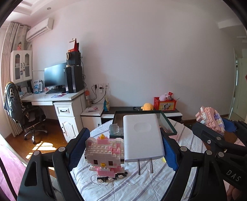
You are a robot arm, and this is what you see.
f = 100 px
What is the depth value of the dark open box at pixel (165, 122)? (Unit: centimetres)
About 48.7 centimetres.
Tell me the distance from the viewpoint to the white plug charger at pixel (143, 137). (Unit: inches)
About 3.5 inches.
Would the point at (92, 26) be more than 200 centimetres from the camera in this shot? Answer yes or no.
No.
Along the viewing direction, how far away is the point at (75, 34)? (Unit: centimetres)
About 129.8 centimetres.
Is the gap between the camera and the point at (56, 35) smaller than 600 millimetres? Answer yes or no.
No.
